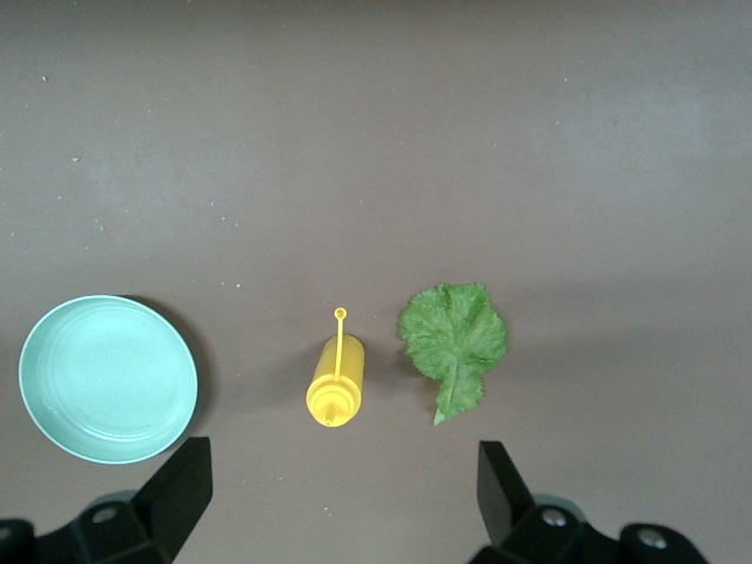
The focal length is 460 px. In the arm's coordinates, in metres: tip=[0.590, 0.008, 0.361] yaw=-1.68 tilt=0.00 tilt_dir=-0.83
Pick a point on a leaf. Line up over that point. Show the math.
Leaf: pixel (452, 331)
Going straight down, the gripper lands at: (365, 300)
Gap right in the image: about 0.100 m
Gap up in the image: about -0.036 m
Image right, in the arm's axes = (cos(yaw), sin(yaw)) = (cos(-1.68), sin(-1.68)) = (-0.109, -0.994)
Image up, in the arm's axes = (-sin(yaw), cos(yaw)) = (0.994, -0.109)
Move = gap right * image right + gap up * image up = 0.100 * (-0.109, -0.994) + (-0.036) * (0.994, -0.109) = (-0.047, -0.095) m
Goal = tip + move = (0.590, 0.008) + (-0.047, -0.095) = (0.543, -0.087) m
Length of the move = sqrt((-0.047)^2 + (-0.095)^2) = 0.106 m
Already lined up (within 0.02 m)? 0.106 >= 0.02, so no
